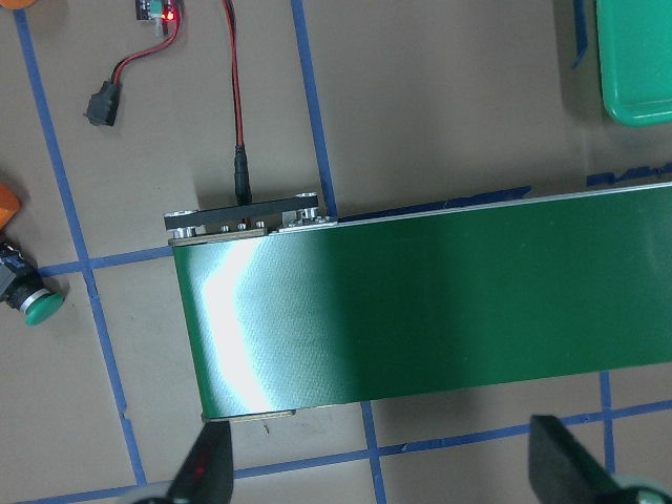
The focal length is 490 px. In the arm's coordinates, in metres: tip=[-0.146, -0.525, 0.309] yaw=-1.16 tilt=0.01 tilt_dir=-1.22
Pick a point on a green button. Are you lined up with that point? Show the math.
Green button: pixel (47, 305)
Going straight down, the gripper lands at: (354, 291)
Offset right in the image ≈ -0.279 m
Offset up in the image ≈ -0.015 m
Image right, in the arm's axes = (cos(yaw), sin(yaw)) = (cos(-1.16), sin(-1.16)) = (0.399, -0.917)
Image up, in the arm's axes = (-sin(yaw), cos(yaw)) = (0.917, 0.399)
Move = offset right * image right + offset up * image up = -0.279 * (0.399, -0.917) + (-0.015) * (0.917, 0.399) = (-0.125, 0.250) m
Goal = tip + move = (-0.146, -0.525) + (-0.125, 0.250) = (-0.271, -0.275) m
Distance to move = sqrt((-0.125)^2 + 0.250^2) = 0.280 m
Lined up (within 0.02 m)? 0.280 >= 0.02, so no
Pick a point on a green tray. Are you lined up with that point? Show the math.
Green tray: pixel (633, 26)
Going straight down, the gripper lands at: (354, 291)
Offset right in the image ≈ 0.254 m
Offset up in the image ≈ 0.221 m
Image right, in the arm's axes = (cos(yaw), sin(yaw)) = (cos(-1.16), sin(-1.16)) = (0.399, -0.917)
Image up, in the arm's axes = (-sin(yaw), cos(yaw)) = (0.917, 0.399)
Move = offset right * image right + offset up * image up = 0.254 * (0.399, -0.917) + 0.221 * (0.917, 0.399) = (0.304, -0.145) m
Goal = tip + move = (-0.146, -0.525) + (0.304, -0.145) = (0.158, -0.670) m
Distance to move = sqrt(0.304^2 + (-0.145)^2) = 0.337 m
Lined up (within 0.02 m)? 0.337 >= 0.02, so no
